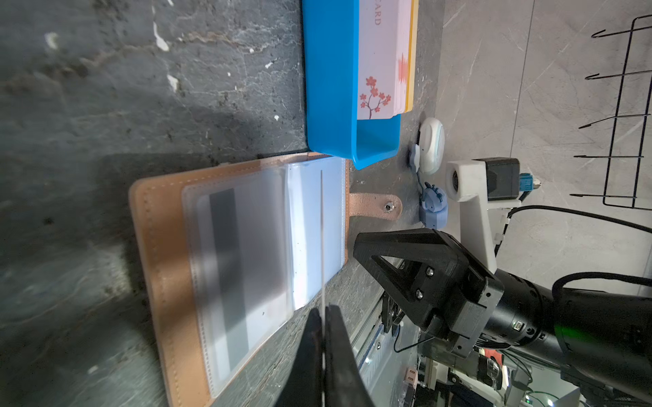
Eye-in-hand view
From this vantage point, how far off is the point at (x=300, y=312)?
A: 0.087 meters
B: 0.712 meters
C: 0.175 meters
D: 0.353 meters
C: 0.175 meters

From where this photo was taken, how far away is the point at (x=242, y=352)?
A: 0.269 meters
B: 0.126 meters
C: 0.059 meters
B: 0.126 meters

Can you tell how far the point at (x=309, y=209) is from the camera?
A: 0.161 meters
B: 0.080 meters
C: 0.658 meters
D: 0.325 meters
A: 0.161 meters

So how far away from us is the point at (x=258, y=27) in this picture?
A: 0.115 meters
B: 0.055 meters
A: 0.115 meters

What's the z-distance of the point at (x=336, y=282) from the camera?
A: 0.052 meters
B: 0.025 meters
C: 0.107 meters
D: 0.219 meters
D: 0.219 meters

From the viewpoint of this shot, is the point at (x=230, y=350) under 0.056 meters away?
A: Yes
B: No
B: No

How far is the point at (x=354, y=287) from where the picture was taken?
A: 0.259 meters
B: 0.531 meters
A: 0.259 meters

